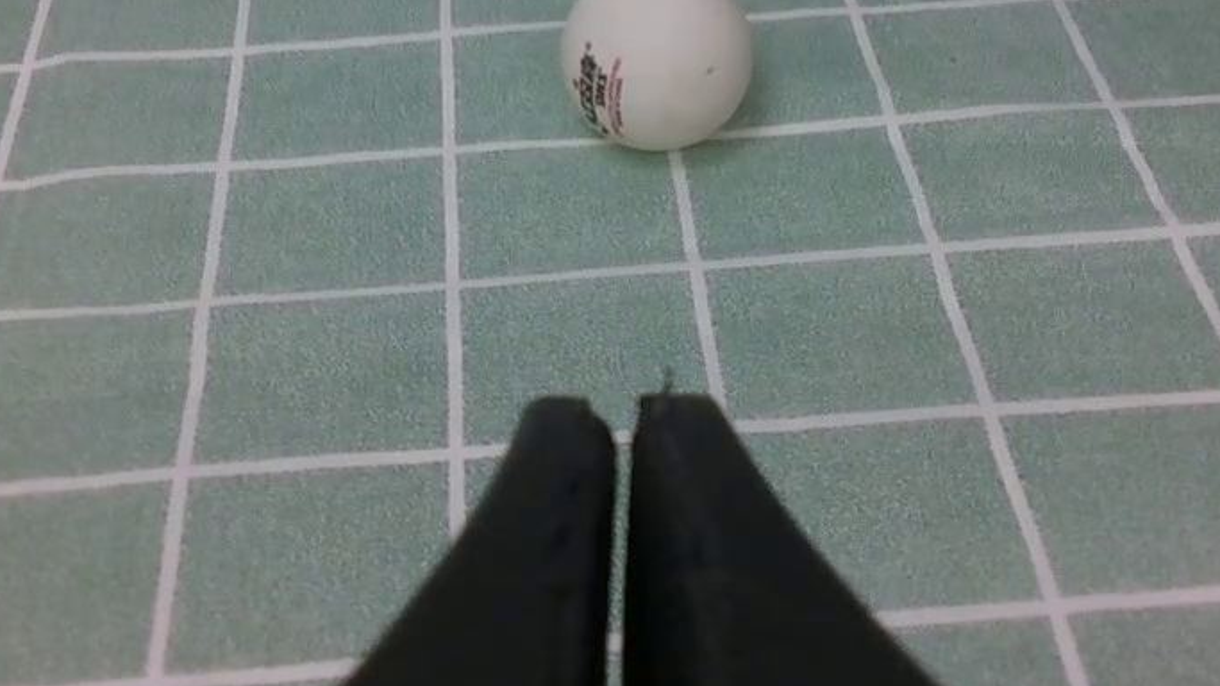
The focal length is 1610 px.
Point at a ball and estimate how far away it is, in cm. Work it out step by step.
Position in the image: (654, 33)
Edge pixels: (559, 55), (751, 55)
Size in the image = 751 − 559 = 192 px
Actual size ≈ 3.8 cm
Depth = focal length × actual size ÷ size in the image = 1610 × 3.8 ÷ 192 = 31.9 cm
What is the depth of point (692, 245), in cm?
31.9
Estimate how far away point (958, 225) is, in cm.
32.3
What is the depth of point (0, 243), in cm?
31.8
